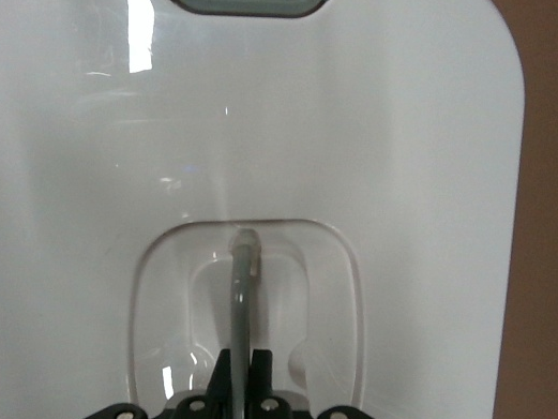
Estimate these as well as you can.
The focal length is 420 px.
Query: I want to know how far the surface at 379,98 is from the camera. Report lengths in m. A rough figure will do.
Result: ~0.16 metres
Query: Which is further off, the surface at 232,412 or the surface at 314,241?
Result: the surface at 314,241
Query: From the camera, how far is the surface at 99,244, in m? A rough figure will do.
Result: ~0.16 metres
Query: Give me the depth of the surface at 111,211. Report lengths in m. A rough figure will do.
Result: ~0.16 metres
